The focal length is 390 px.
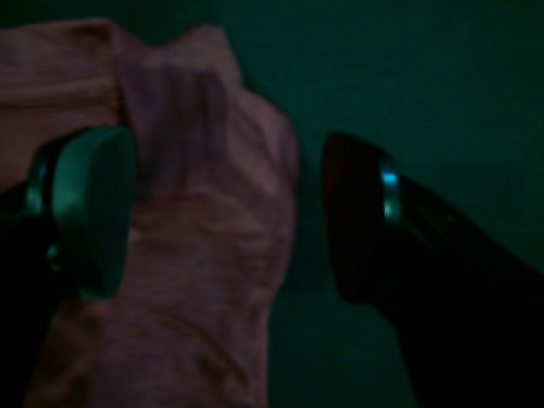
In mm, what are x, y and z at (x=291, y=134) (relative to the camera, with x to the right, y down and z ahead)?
(7, -29, 166)

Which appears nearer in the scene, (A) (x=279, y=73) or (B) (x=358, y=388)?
(A) (x=279, y=73)

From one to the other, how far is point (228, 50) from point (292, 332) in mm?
144

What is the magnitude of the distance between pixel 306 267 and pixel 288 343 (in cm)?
4.6

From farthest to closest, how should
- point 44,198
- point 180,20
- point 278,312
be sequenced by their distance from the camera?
point 278,312
point 180,20
point 44,198

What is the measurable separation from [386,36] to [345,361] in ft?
0.538

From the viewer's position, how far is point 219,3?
154 millimetres

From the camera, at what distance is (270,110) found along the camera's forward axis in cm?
16.1

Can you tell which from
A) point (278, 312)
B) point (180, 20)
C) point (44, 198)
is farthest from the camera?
point (278, 312)

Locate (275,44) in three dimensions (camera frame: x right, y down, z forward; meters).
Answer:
(0.001, -0.066, 0.162)

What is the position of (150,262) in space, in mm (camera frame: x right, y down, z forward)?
(-52, 25, 163)

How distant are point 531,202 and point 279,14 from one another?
0.145 meters

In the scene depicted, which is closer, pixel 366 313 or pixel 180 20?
pixel 180 20

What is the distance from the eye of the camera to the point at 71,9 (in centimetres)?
14.8

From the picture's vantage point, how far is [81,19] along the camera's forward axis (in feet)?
0.481

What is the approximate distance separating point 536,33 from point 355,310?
0.146 m

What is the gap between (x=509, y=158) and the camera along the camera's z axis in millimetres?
190

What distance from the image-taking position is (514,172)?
0.631 ft

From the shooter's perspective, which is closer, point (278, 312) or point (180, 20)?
point (180, 20)

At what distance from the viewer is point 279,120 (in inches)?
6.38

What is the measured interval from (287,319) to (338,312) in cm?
2.6

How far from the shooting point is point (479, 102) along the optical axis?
180 millimetres

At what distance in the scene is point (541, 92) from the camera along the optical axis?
181mm
